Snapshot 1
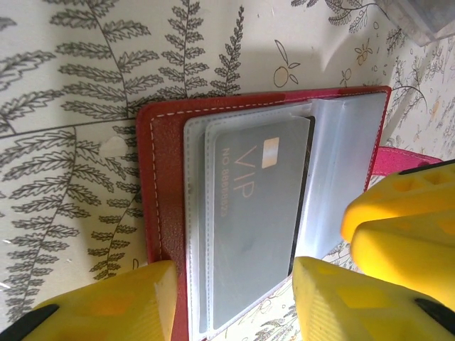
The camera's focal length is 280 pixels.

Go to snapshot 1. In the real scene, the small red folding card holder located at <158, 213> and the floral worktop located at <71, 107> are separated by 3.7 centimeters, point to point.
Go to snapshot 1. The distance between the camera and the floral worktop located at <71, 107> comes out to 6.4 centimeters.
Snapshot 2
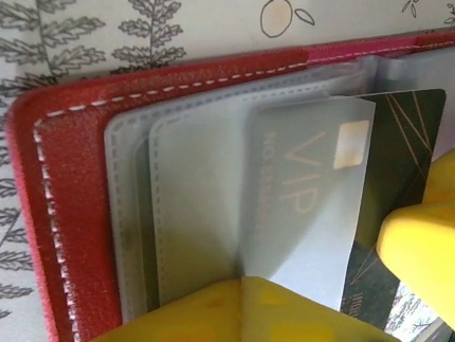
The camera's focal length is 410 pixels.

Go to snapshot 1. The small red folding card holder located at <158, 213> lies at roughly 8.2 centimeters from the camera.
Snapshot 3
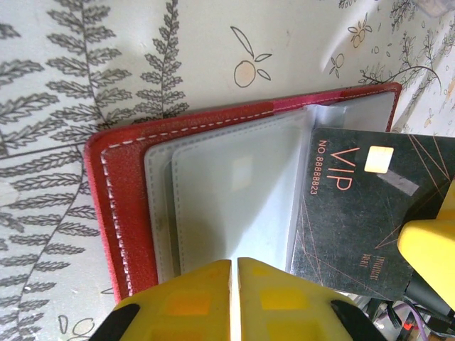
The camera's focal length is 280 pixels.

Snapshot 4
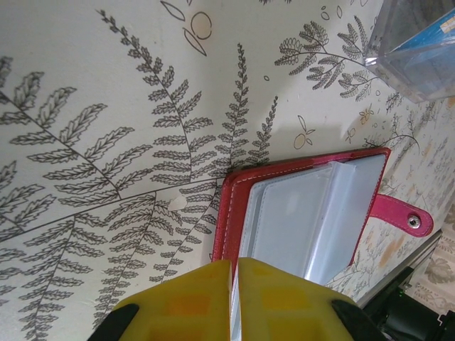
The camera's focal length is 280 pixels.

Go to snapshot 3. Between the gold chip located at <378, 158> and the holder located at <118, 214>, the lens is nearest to the holder.
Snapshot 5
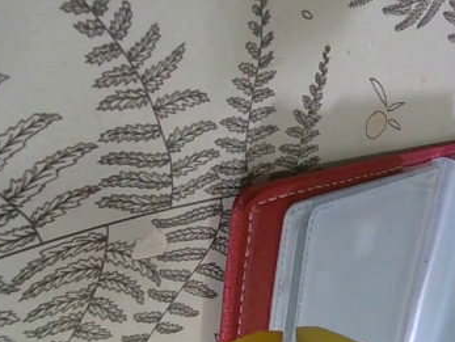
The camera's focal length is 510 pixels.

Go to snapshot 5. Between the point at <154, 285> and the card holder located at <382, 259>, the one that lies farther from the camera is the card holder located at <382, 259>.
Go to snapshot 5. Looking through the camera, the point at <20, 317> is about 9.2 centimeters away.
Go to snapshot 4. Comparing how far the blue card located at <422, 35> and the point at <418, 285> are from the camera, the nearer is the blue card located at <422, 35>.
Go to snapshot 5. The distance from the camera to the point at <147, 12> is 8.6 centimeters.
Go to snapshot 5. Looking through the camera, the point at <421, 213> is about 14.9 centimeters away.
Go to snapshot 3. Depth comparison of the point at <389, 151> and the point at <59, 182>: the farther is the point at <389, 151>.
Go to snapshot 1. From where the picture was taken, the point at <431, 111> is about 26.0 centimeters away.
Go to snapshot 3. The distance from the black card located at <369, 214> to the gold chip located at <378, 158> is 2.4 centimeters.
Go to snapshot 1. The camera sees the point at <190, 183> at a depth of 8.4 centimeters.
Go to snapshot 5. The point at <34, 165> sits 8.4 centimeters from the camera.
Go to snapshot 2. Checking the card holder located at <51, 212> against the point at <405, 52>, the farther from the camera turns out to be the point at <405, 52>.
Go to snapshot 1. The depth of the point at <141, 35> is 6.9 centimeters.
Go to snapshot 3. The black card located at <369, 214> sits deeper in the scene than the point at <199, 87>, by 3.6 centimeters.
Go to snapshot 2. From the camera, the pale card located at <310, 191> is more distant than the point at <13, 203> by 3.3 centimeters.
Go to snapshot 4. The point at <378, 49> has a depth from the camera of 14.1 centimeters.
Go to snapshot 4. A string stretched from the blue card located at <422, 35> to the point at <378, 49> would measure 1.9 centimeters.
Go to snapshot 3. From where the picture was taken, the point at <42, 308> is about 6.9 centimeters away.
